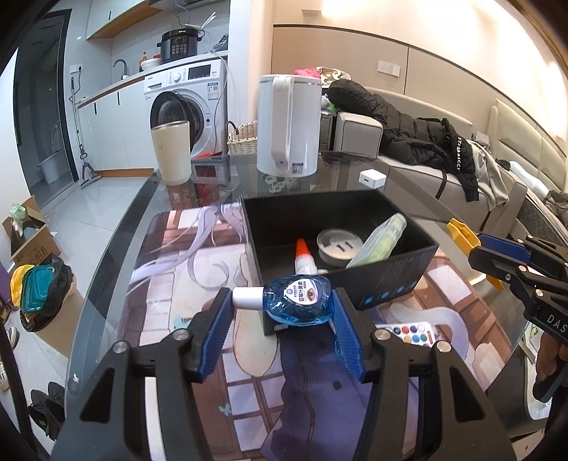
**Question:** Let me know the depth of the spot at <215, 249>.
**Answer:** 10.4 in.

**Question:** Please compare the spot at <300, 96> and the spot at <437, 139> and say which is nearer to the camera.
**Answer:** The spot at <300, 96>.

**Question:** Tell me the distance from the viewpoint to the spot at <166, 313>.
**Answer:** 7.3 in.

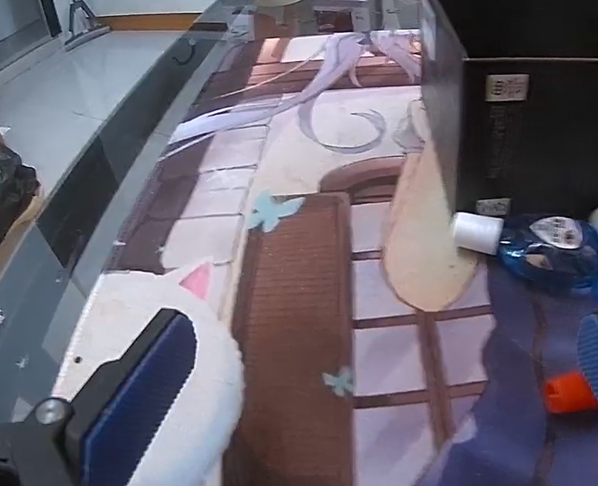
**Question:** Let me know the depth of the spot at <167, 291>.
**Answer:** 7.0 in.

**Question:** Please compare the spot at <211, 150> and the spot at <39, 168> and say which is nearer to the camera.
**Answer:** The spot at <211, 150>.

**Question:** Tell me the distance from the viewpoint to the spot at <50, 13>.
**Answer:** 77.6 in.

